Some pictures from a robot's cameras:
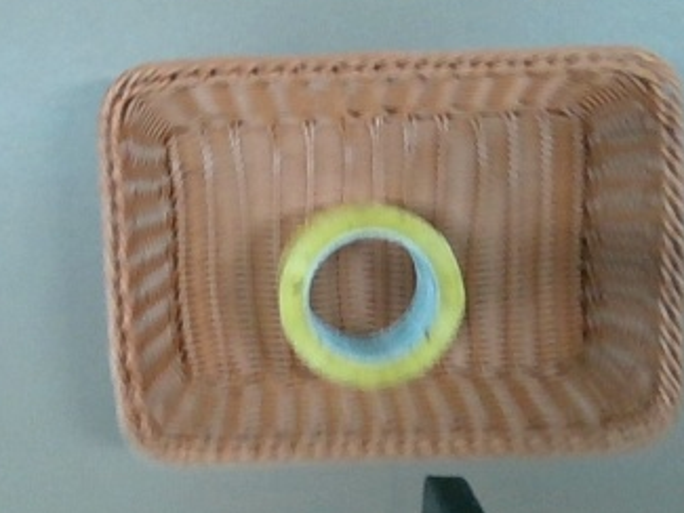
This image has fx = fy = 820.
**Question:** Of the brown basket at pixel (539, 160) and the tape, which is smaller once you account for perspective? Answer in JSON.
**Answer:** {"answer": "tape"}

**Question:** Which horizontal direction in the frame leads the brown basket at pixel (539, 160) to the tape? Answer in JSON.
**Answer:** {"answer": "left"}

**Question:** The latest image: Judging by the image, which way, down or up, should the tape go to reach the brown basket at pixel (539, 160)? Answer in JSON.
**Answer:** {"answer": "up"}

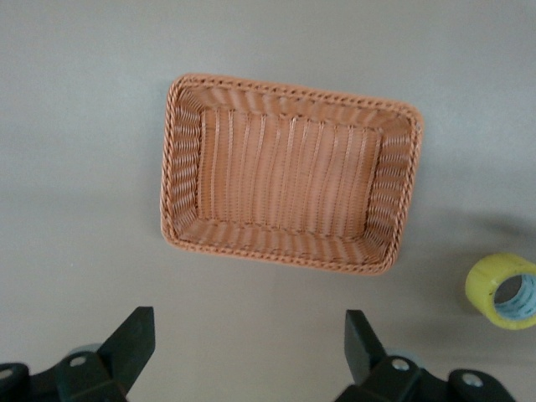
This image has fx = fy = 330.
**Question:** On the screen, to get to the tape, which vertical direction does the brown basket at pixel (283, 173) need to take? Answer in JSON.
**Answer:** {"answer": "down"}

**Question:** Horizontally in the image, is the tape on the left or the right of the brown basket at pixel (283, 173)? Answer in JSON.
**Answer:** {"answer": "right"}

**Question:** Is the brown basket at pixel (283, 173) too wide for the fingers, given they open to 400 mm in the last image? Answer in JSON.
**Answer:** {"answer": false}

